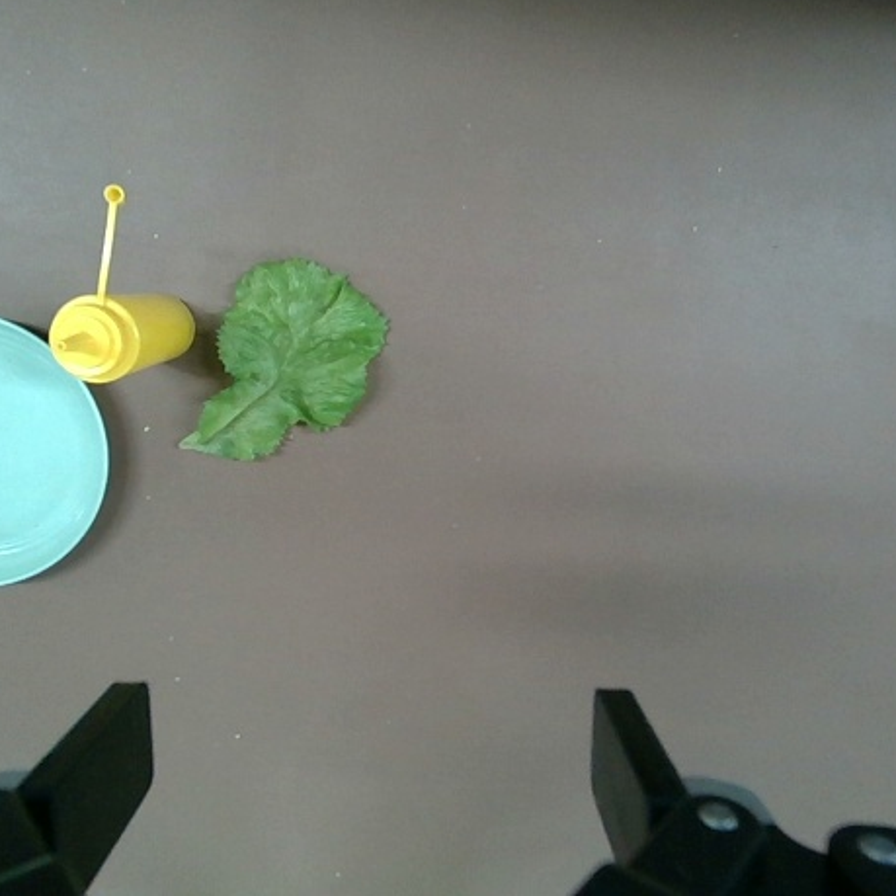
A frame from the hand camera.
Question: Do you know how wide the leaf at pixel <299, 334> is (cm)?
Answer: 10.7cm

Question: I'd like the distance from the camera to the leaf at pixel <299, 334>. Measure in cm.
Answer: 53.6cm

